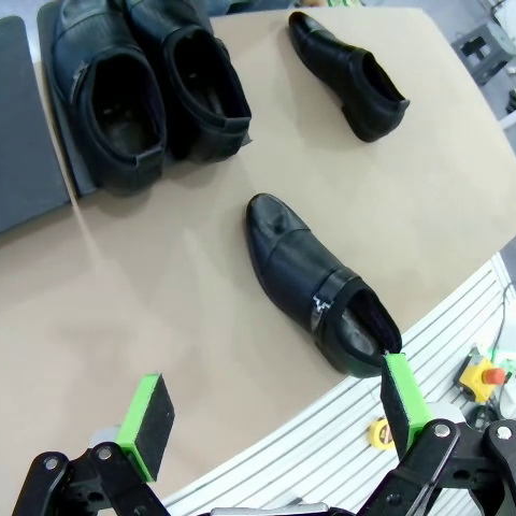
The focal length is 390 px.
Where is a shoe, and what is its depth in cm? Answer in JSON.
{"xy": [302, 278], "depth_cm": 45.4}
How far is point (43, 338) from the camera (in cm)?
38.6
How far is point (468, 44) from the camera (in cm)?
217.2
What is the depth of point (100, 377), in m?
0.402
